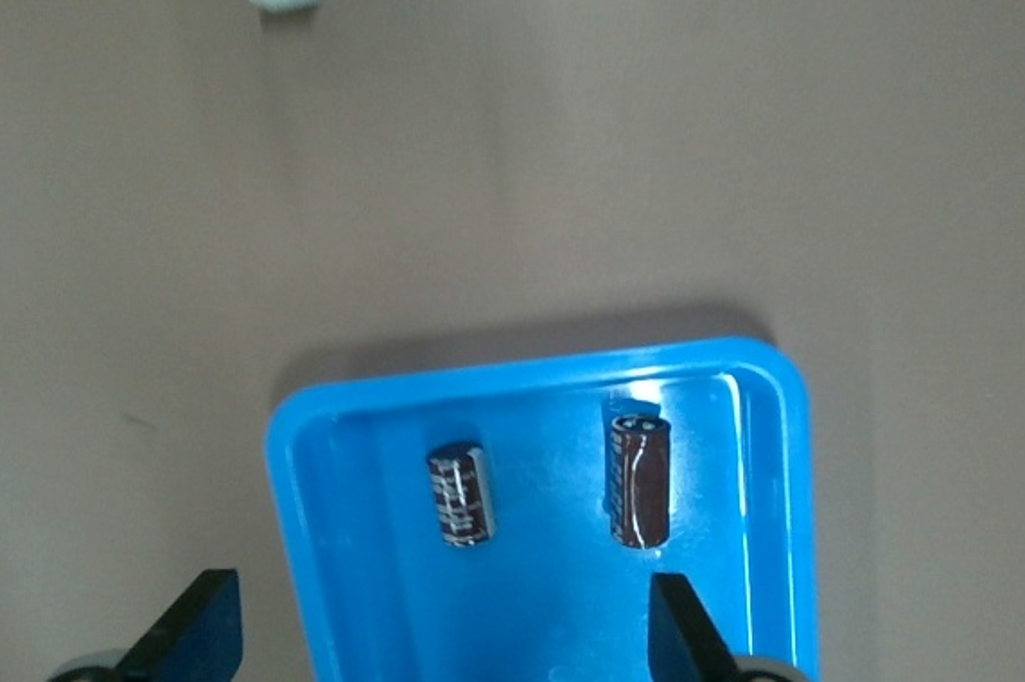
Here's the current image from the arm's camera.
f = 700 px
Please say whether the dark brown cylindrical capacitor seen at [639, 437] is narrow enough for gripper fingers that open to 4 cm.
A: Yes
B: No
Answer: A: Yes
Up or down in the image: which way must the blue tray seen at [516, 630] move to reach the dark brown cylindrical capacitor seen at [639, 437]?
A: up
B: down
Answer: A: up
